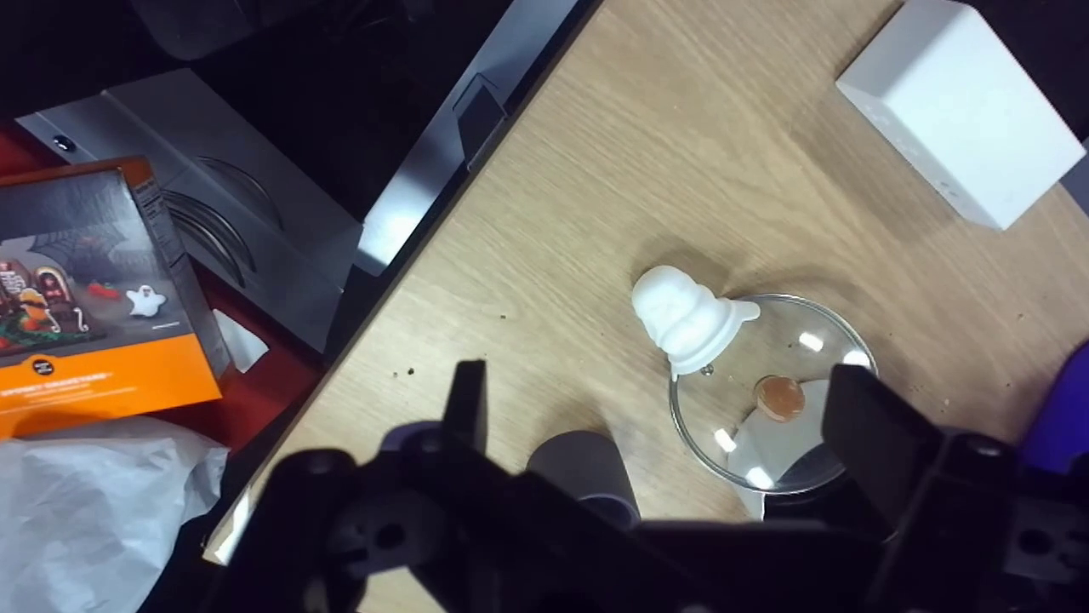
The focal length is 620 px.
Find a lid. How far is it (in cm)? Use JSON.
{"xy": [758, 401], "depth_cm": 49.9}
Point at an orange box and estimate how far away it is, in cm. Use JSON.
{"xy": [111, 341], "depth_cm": 64.5}
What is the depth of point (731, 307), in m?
0.497
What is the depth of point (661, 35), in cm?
44.2
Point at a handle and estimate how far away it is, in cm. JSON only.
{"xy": [213, 163], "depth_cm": 89.3}
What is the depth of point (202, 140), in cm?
92.1
